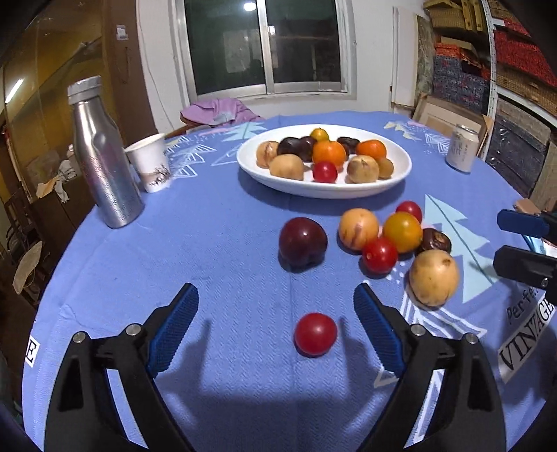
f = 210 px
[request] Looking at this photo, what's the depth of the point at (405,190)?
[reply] Along the camera's viewing axis, the point at (405,190) is 25.7 cm out.
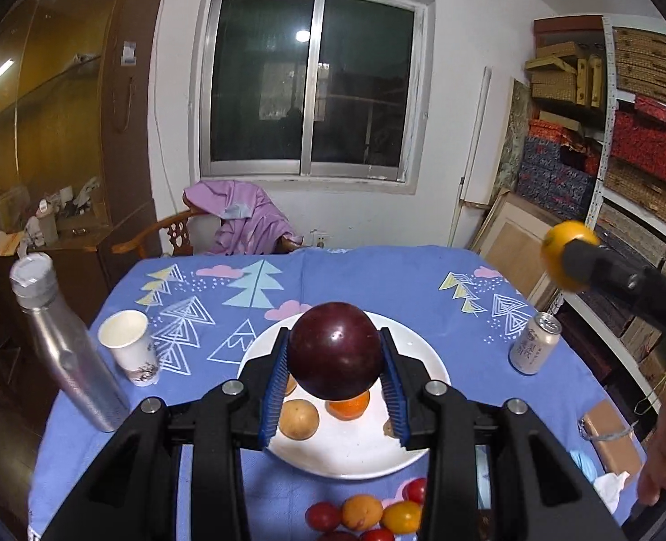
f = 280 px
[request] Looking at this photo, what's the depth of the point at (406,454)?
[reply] Along the camera's viewing axis, the point at (406,454) is 23.5 cm out.
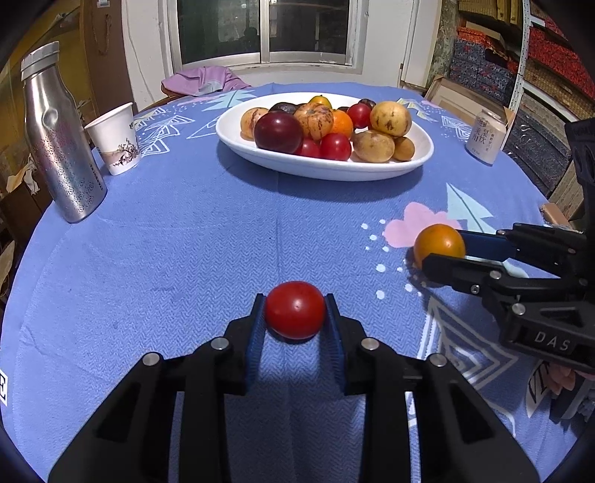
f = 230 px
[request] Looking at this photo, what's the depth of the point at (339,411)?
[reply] Along the camera's viewing axis, the point at (339,411) is 9.1 cm out.
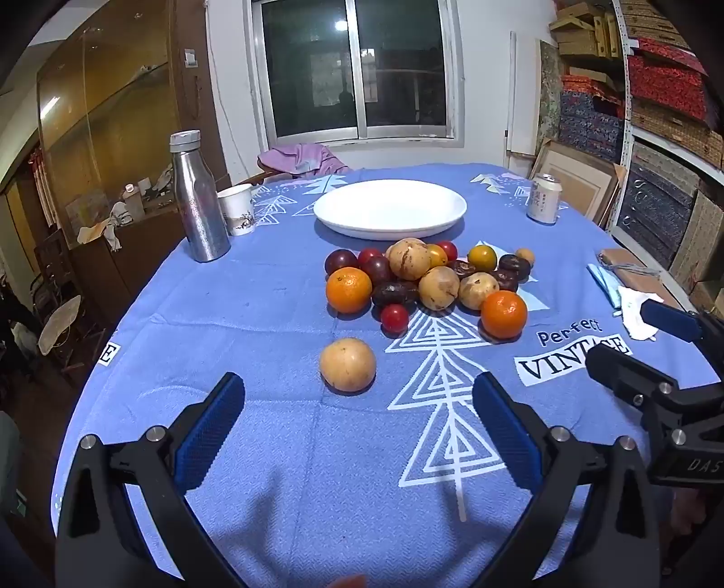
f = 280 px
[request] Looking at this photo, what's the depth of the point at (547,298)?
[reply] Along the camera's viewing axis, the point at (547,298) is 28.1 cm out.
